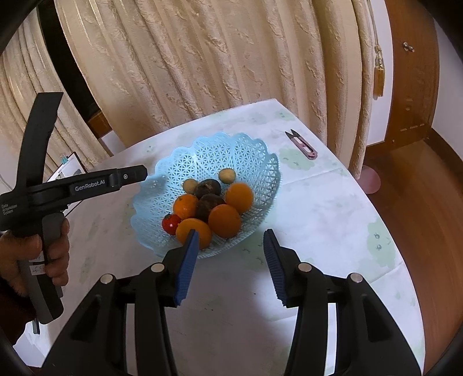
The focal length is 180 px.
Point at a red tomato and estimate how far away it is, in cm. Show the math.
Pixel: (170, 224)
Edge pixels: (166, 232), (174, 214)
Span in pixels = √((174 − 166)² + (232 − 214)²) = 20 px
True span ≈ 2.6 cm
Distance from the camera = focal length × true span ÷ span in pixels = 180 × 2.6 ÷ 20 = 23.4 cm
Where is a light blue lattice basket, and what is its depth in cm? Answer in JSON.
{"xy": [231, 150], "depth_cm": 28.9}
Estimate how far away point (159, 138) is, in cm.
47.9
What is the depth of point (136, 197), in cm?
24.4
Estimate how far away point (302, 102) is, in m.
0.664
